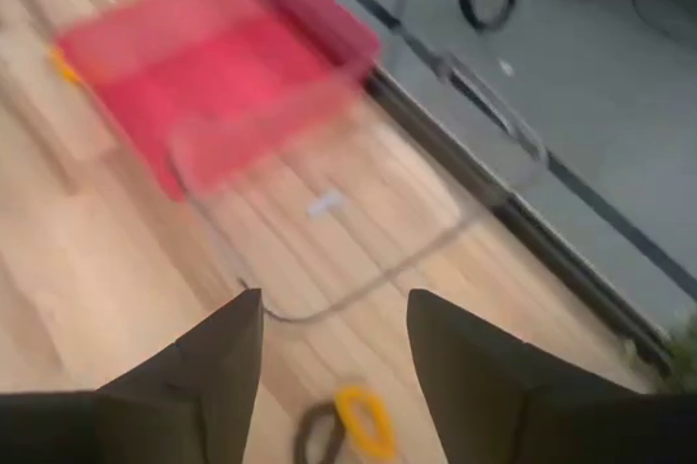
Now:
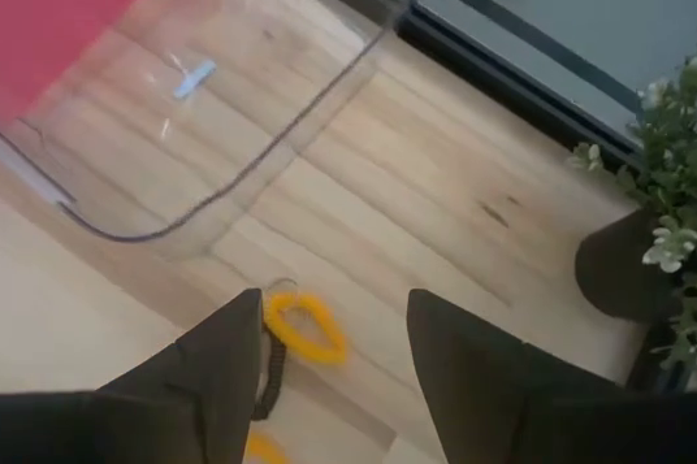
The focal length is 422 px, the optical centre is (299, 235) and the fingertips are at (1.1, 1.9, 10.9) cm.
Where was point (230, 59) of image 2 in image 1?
[357, 197]
